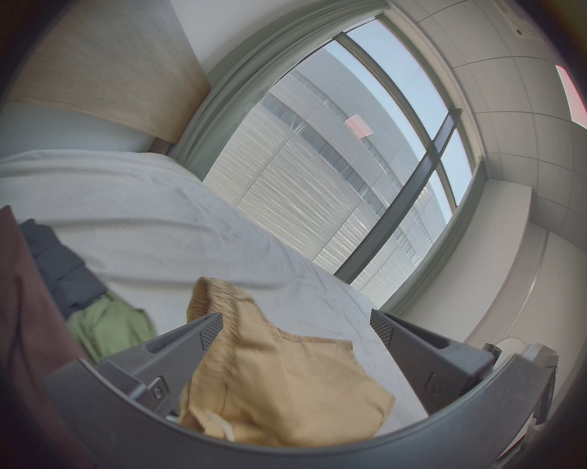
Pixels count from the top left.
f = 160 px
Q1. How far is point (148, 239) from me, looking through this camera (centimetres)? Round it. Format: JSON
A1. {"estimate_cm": 23}

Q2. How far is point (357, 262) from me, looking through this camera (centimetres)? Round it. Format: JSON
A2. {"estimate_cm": 130}

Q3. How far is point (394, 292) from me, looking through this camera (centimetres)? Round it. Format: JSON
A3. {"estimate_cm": 151}

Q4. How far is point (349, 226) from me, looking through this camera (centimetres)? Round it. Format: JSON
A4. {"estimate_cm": 127}

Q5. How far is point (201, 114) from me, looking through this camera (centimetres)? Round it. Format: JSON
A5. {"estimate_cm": 66}

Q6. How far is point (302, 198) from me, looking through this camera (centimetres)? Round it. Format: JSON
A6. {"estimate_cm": 113}

